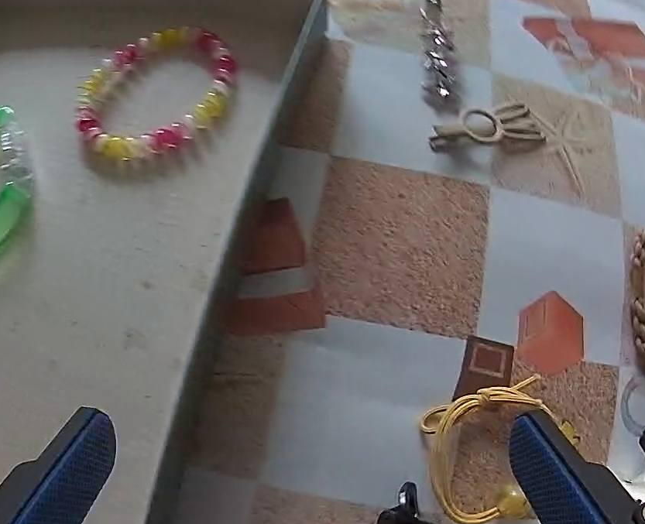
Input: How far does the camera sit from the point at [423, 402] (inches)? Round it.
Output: 6 in, roughly.
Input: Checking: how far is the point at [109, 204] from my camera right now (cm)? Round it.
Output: Estimated at 17 cm.
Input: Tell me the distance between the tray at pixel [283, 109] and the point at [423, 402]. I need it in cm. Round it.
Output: The distance is about 12 cm.
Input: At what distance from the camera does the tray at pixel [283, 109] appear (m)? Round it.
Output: About 0.17 m.
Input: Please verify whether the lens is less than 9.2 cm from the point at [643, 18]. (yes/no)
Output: no
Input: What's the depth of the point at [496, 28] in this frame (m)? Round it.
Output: The camera is 0.21 m from the point at [496, 28].
